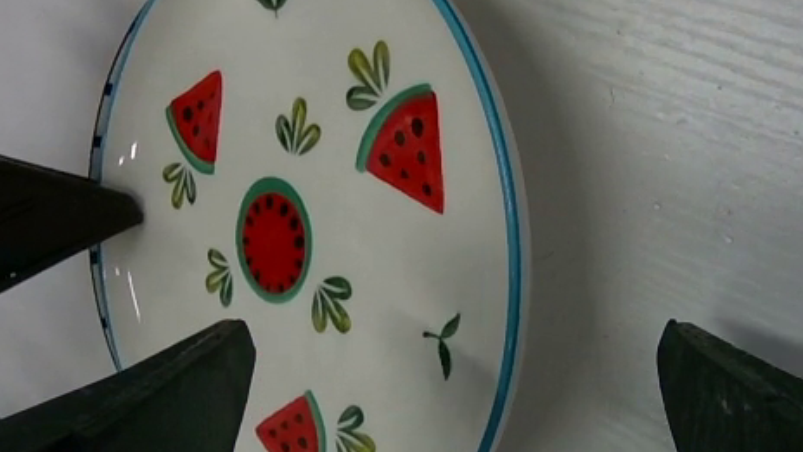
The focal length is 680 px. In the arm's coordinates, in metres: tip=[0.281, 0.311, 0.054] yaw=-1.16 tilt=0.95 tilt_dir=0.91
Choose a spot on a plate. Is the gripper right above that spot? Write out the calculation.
Plate: pixel (305, 122)
Spot straight below the gripper: (509, 320)
Error right in the picture ≈ -0.076 m
Error up in the picture ≈ 0.055 m
Picture right, in the arm's axes = (cos(yaw), sin(yaw)) = (cos(-1.16), sin(-1.16)) = (0.399, -0.917)
Picture up, in the arm's axes = (-sin(yaw), cos(yaw)) = (0.917, 0.399)
Move = error right * picture right + error up * picture up = -0.076 * (0.399, -0.917) + 0.055 * (0.917, 0.399) = (0.020, 0.092) m
Goal = tip + move = (0.281, 0.311) + (0.020, 0.092) = (0.301, 0.403) m
Distance to move = sqrt(0.020^2 + 0.092^2) = 0.094 m
Lined up (within 0.02 m)? 0.094 >= 0.02, so no
